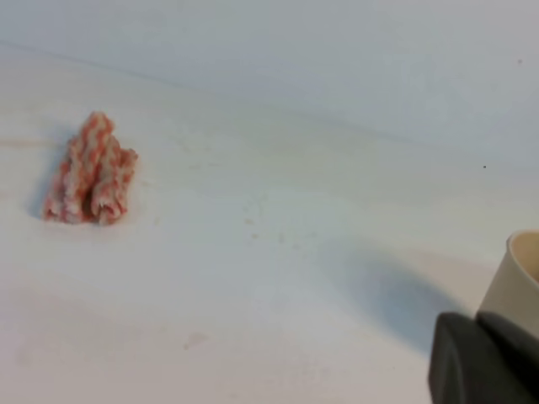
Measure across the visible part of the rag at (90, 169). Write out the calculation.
Physical size ≈ 5.4 cm
Edge pixels: (61, 163), (132, 178)
Size in the image = sqrt((132 - 61)^2 + (178 - 163)^2) = 73 px
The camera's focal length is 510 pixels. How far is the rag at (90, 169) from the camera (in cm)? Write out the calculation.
Depth = focal length * physical size / size in the image = 510 * 5.4 / 73 = 37.7 cm
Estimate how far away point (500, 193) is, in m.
0.562
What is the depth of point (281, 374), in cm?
30.5
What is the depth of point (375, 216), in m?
0.462
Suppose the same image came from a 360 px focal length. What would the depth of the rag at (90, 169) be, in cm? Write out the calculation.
Depth = focal length * physical size / size in the image = 360 * 5.4 / 73 = 26.6 cm
